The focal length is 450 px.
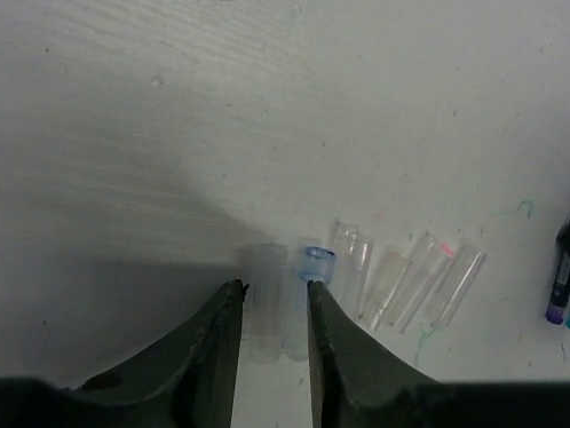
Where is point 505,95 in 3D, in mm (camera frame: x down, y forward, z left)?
(-53, 194, -99)

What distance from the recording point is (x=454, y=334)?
0.230 metres

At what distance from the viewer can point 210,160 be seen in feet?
0.439

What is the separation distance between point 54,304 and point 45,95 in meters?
0.056

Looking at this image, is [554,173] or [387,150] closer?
[387,150]

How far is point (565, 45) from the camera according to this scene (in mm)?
206

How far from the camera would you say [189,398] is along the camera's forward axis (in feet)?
0.230

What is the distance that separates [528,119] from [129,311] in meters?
0.194

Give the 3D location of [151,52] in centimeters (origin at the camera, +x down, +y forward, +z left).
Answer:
(-4.2, 11.7, 3.5)

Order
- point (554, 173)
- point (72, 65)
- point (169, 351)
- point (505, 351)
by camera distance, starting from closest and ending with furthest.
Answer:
point (169, 351) < point (72, 65) < point (554, 173) < point (505, 351)

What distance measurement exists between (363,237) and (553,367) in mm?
236

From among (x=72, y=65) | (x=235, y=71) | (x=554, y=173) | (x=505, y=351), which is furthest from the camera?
(x=505, y=351)

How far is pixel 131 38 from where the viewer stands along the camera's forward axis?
0.114 metres

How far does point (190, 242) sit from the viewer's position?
13.9cm

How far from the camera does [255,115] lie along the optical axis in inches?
5.39

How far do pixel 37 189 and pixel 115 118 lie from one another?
2.6 centimetres

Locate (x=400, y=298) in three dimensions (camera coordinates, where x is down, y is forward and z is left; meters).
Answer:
(0.038, 0.198, -0.052)

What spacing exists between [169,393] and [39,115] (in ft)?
0.259

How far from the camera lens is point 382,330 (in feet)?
0.652

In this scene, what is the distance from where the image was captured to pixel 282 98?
14.0cm

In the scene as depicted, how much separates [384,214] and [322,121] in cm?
5.0

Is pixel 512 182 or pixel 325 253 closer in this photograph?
pixel 325 253

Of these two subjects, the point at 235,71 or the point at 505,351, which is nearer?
the point at 235,71
